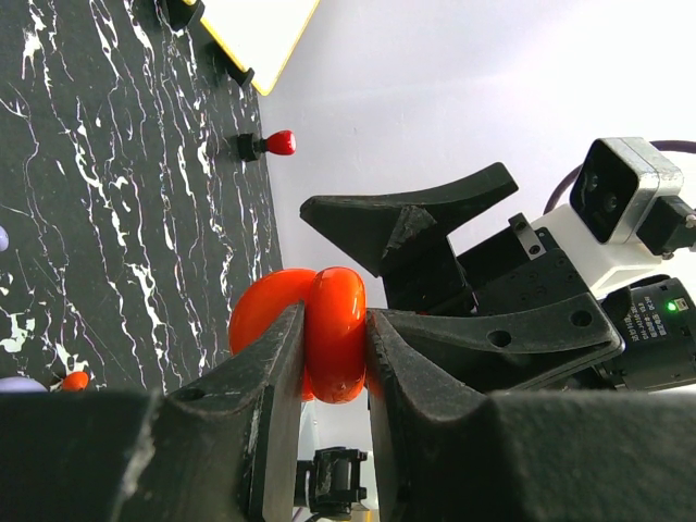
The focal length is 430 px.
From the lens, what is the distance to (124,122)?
0.361 m

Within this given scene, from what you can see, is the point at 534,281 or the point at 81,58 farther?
the point at 81,58

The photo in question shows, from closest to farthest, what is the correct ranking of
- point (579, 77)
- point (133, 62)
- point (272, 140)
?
point (133, 62) < point (272, 140) < point (579, 77)

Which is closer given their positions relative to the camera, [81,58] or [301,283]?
[301,283]

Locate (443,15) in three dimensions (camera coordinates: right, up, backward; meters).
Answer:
(0.165, 0.398, -0.677)

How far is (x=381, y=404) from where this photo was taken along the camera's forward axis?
92mm

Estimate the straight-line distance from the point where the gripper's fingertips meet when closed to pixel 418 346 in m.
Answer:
0.050

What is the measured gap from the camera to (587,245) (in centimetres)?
21.8

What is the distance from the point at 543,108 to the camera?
0.682 metres

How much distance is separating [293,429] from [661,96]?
80.1 centimetres

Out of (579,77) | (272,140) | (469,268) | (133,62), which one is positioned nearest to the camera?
(469,268)

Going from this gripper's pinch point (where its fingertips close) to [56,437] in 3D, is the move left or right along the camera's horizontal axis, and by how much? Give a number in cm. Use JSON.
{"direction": "left", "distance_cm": 2.0}

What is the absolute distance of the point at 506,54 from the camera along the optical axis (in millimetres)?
674

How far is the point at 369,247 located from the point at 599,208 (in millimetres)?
123

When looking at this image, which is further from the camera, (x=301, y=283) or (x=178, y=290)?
(x=178, y=290)

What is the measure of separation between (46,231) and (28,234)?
1.3 cm

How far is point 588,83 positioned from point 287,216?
539 mm

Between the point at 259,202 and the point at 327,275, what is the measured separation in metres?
0.556

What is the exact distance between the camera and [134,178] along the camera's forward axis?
0.369 m

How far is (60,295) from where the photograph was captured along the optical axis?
281mm

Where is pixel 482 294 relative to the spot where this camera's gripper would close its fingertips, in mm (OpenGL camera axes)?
(77, 3, -75)

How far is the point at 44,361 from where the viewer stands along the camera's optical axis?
264 millimetres

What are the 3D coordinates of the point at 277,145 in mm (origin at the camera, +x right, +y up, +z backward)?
(-88, 169, -606)

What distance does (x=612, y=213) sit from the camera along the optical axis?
20.5 centimetres

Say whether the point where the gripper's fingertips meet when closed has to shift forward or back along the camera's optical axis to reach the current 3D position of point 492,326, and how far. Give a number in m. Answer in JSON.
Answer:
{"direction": "forward", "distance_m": 0.029}

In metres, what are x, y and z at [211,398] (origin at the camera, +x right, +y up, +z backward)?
(-0.023, -0.024, -0.075)

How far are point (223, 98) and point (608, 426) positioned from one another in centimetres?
61.4
